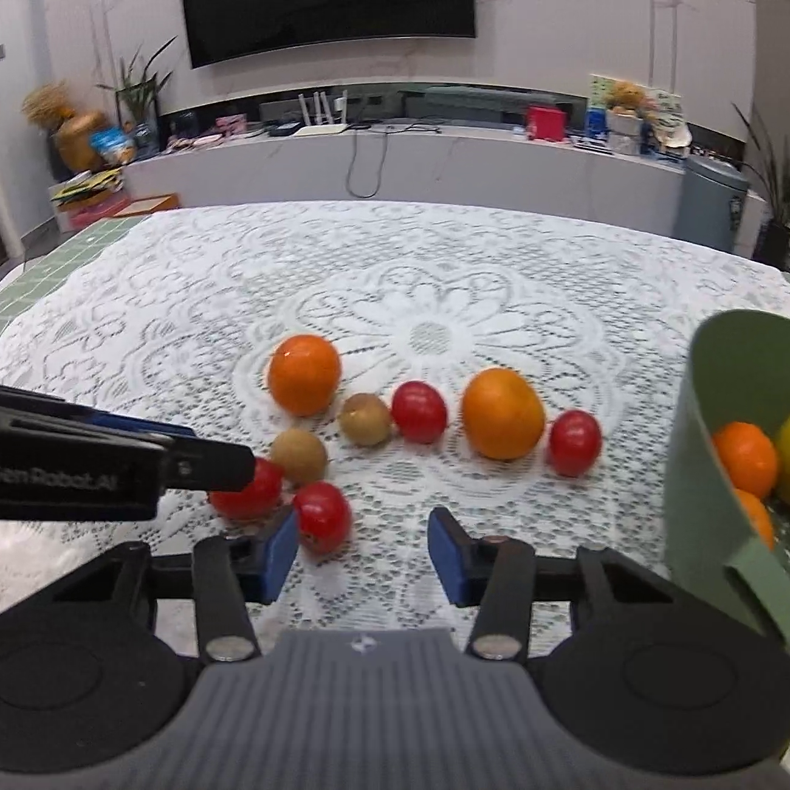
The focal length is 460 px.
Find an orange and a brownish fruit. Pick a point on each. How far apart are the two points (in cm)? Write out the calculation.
Orange: at (504, 418), depth ≈ 20.4 cm
Brownish fruit: at (366, 418), depth ≈ 22.5 cm
Gap across the image ≈ 6.4 cm
Depth gap = 22.5 − 20.4 = 2.1 cm
Total distance = √(gap across the image² + depth gap²) = √(6.4² + 2.1²) = 6.7 cm
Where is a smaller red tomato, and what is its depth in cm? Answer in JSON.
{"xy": [575, 434], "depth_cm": 20.2}
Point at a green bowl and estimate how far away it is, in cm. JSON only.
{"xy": [754, 366], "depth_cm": 17.9}
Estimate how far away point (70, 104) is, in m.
1.705
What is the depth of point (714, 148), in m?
1.232
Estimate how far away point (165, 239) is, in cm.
51.0
